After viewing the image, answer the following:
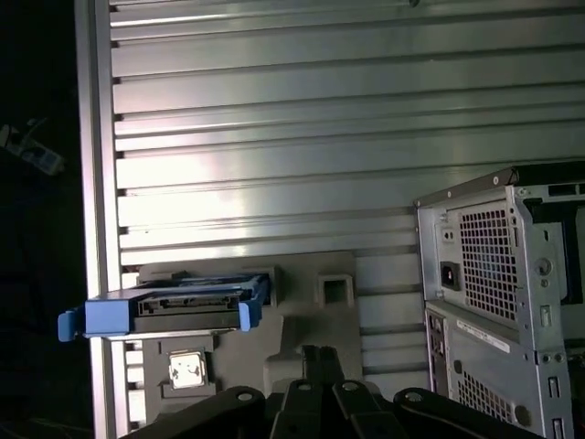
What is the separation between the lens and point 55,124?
121.0cm

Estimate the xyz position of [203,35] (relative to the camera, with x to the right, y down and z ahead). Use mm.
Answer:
(-94, -200, 380)

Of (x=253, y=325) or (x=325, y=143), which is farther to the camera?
(x=325, y=143)

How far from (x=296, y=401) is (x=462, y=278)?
9.65 inches

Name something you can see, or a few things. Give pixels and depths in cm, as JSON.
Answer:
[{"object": "grey moulded holder", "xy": [297, 332], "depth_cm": 36.1}, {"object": "grey metal computer case", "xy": [494, 275], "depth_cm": 25.8}, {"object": "ribbed aluminium table", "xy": [275, 137], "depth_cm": 37.5}]

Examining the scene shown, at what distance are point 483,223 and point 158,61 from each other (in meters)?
0.35

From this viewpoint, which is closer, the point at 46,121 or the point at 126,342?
the point at 126,342

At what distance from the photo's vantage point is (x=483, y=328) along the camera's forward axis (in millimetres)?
246

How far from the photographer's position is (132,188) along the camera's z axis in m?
0.38

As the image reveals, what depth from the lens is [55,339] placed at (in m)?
1.19

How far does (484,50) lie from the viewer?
14.84 inches

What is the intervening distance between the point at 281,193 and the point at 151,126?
0.15 m

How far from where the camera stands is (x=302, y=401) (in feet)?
0.34

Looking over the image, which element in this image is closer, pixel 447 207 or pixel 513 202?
pixel 513 202

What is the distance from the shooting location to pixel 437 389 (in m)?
0.34

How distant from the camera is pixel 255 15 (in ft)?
1.25

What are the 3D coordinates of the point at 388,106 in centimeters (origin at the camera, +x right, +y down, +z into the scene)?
(10.1, -12.3, 37.5)

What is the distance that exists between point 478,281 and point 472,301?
22 millimetres
